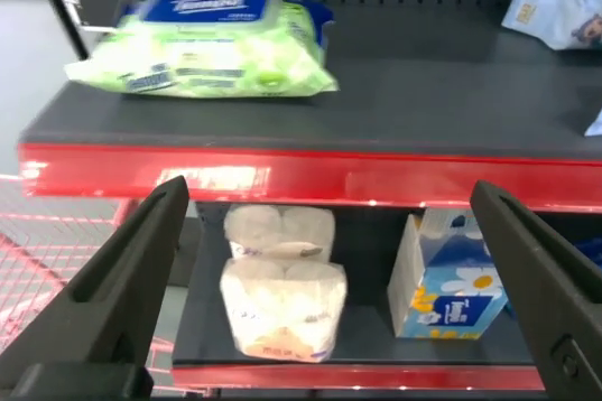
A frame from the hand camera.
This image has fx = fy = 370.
### Please say whether the white pack at (284,295) is narrow enough for gripper fingers that open to 30 cm.
yes

### Which way across the photo must the white pack at (284,295) be dragged so that it reaches the blue-and-white box at (445,290)? Answer right or left.
right

### If the cartoon-printed pack at (575,24) stays put, which way does the blue-and-white box at (445,290) go to reach it, right or left?
right

### Which vertical direction in the frame gets the blue-and-white box at (445,290) over to the cartoon-printed pack at (575,24)?
up

### On screen, is the white pack at (284,295) positioned down or up compared with the cartoon-printed pack at (575,24)?
down

